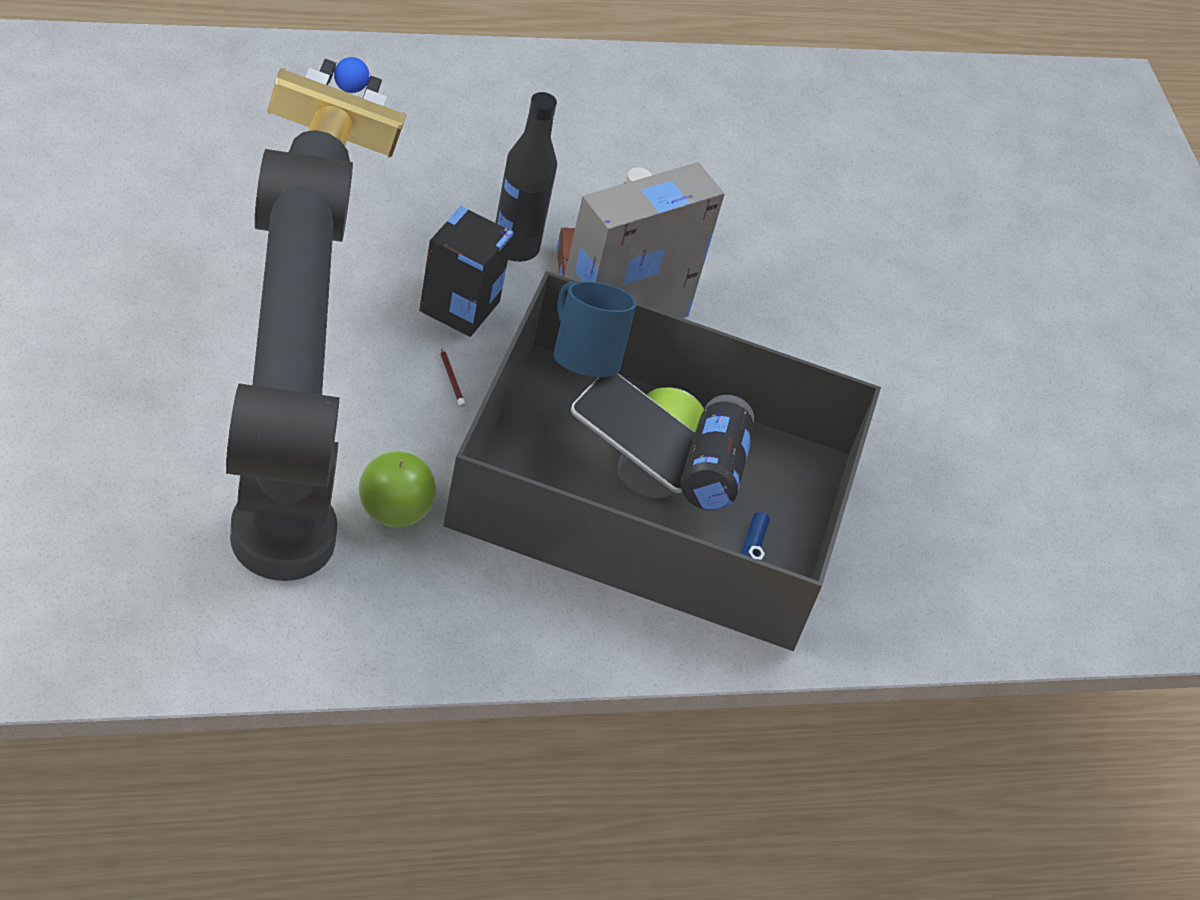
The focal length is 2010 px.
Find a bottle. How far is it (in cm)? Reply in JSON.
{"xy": [529, 180], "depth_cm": 235.2}
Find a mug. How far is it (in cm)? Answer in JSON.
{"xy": [593, 327], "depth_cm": 217.4}
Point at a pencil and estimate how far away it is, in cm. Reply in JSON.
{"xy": [452, 378], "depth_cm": 230.5}
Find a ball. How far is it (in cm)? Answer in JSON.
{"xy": [351, 75], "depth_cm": 222.9}
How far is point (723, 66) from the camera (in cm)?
276.3
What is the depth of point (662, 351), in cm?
231.2
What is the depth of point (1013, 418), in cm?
242.8
